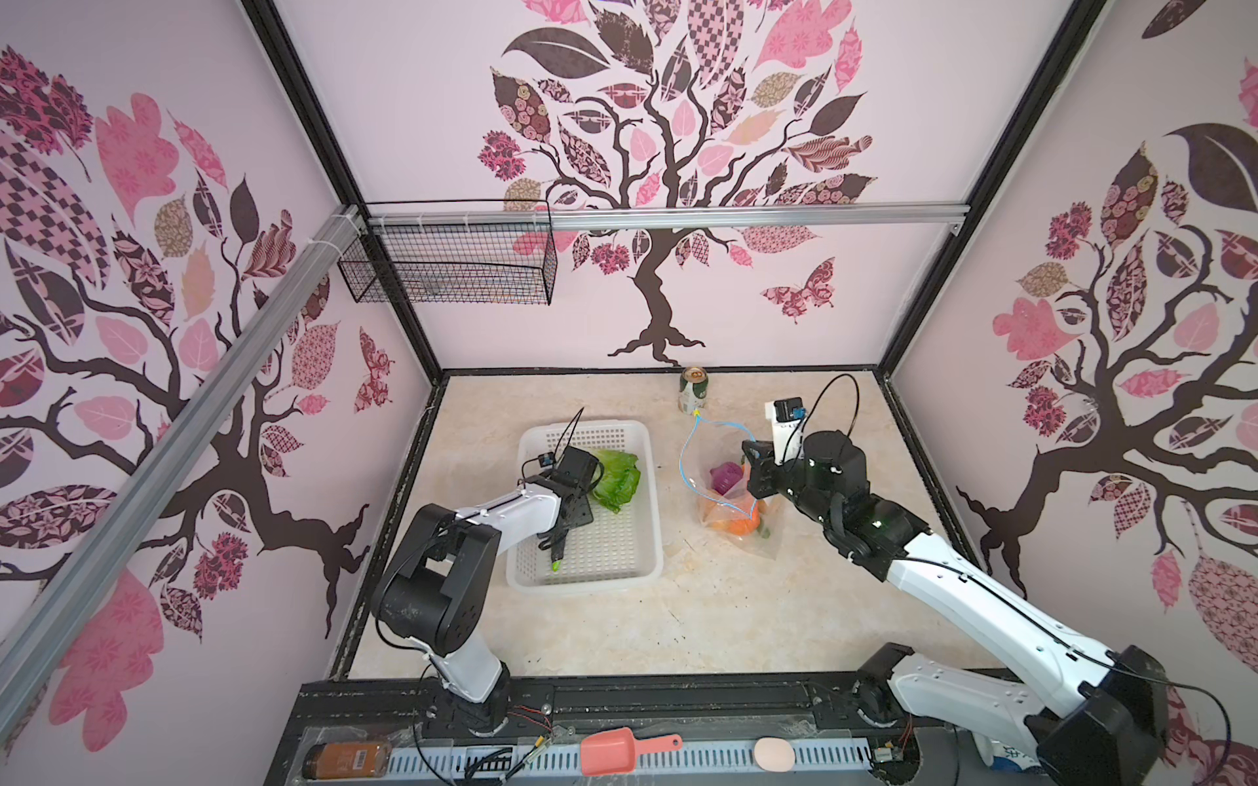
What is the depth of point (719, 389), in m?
1.21
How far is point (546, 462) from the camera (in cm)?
89.0
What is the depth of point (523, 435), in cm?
99.0
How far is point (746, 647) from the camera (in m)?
0.82
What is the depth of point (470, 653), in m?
0.57
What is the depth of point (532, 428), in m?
0.99
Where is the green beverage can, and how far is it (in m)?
(697, 375), 1.075 m
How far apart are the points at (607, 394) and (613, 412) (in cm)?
6.3
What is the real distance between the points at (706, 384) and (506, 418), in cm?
48.2
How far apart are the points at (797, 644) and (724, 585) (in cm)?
15.5
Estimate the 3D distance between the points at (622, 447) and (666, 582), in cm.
29.4
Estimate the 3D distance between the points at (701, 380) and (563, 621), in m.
0.57
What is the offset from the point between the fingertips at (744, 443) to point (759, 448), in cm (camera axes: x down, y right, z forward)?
0.3, 0.9, -6.4
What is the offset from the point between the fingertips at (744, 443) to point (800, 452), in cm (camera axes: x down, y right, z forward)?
0.8, 6.2, -8.6
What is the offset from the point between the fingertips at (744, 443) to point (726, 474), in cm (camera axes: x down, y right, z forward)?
6.9, -0.4, 14.7
